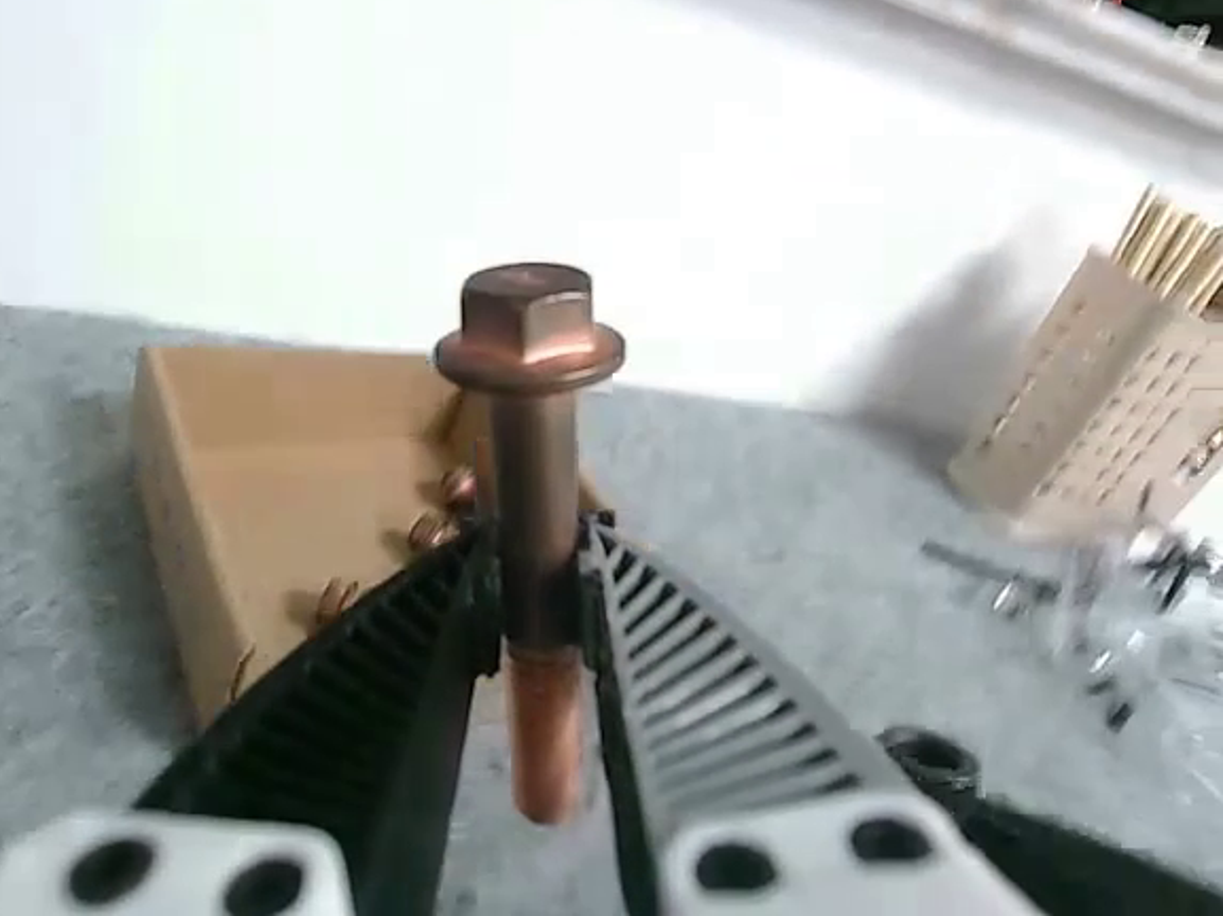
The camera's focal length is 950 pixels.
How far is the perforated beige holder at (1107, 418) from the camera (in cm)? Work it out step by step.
Physical span: about 15.8 cm
Opposite edges: (1038, 535), (1184, 312)
Span in pixels = sqrt((1184 - 1038)^2 + (535 - 312)^2) = 267 px
Depth = focal length * physical span / span in pixels = 950 * 15.8 / 267 = 56.2 cm
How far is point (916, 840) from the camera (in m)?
0.072
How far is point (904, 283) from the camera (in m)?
0.597
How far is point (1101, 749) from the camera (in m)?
0.429
